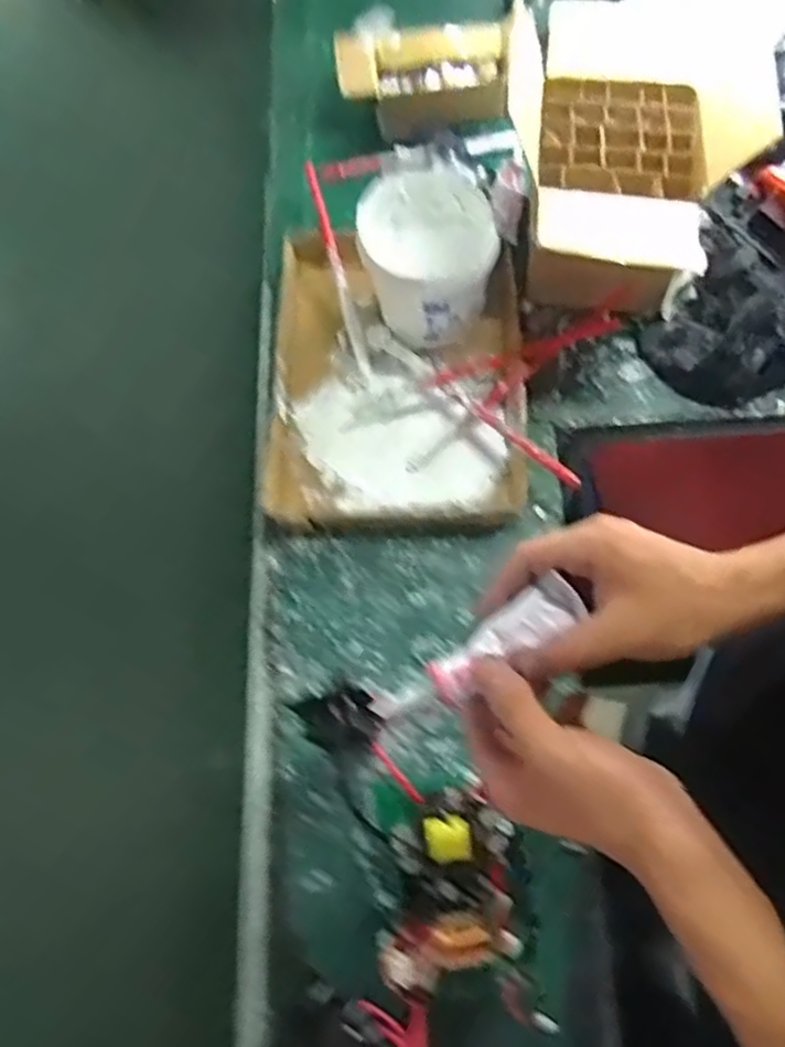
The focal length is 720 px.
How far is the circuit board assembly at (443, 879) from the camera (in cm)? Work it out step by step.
Endpoints: (431, 793), (431, 996)
Actual size ≈ 15.9 cm
Size in pixels = 996 − 793 = 203 px
Distance = focal length × actual size / size in pixels = 720 × 15.9 / 203 = 56.4 cm
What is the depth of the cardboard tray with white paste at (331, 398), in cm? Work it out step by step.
Endpoints: (348, 233), (348, 528)
Actual size ≈ 29.2 cm
Size in pixels = 528 − 233 = 295 px
Distance = focal length × actual size / size in pixels = 720 × 29.2 / 295 = 71.3 cm
